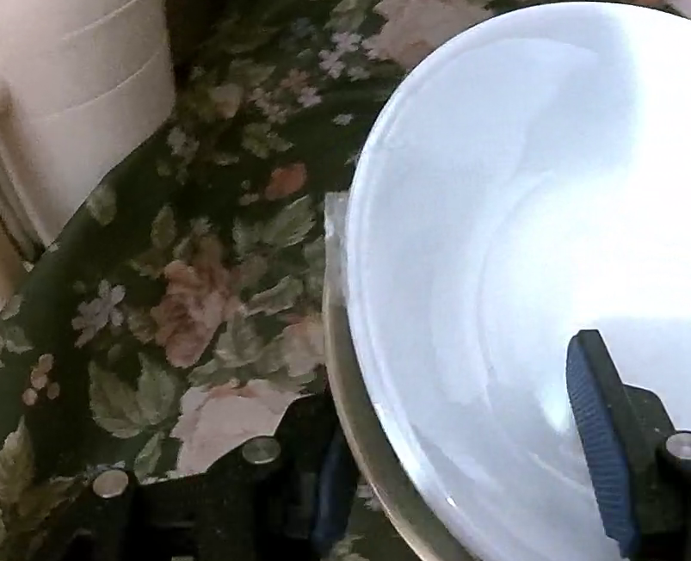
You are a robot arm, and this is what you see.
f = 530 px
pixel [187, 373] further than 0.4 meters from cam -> No
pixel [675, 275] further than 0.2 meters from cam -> No
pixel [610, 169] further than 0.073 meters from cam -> Yes
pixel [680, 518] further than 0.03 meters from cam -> Yes
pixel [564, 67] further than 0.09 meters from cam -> Yes
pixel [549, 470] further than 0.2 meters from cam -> No
